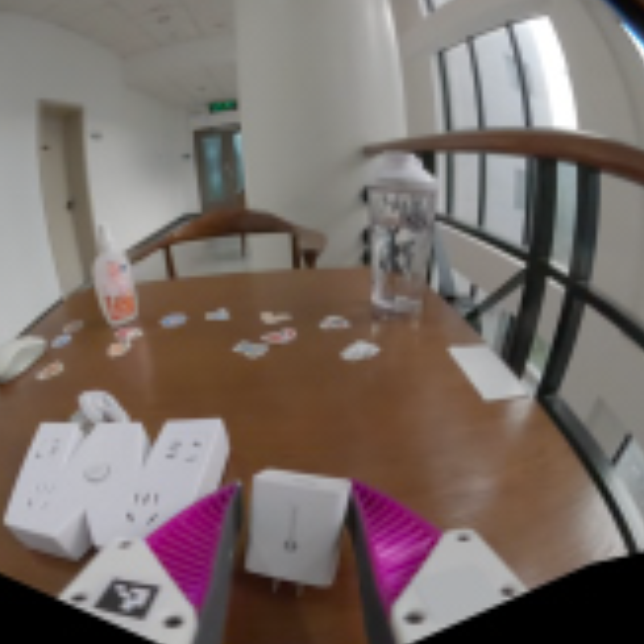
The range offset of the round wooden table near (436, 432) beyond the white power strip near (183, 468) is 0.076 m.
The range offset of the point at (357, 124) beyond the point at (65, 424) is 1.113 m.
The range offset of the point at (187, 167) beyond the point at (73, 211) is 3.669 m.
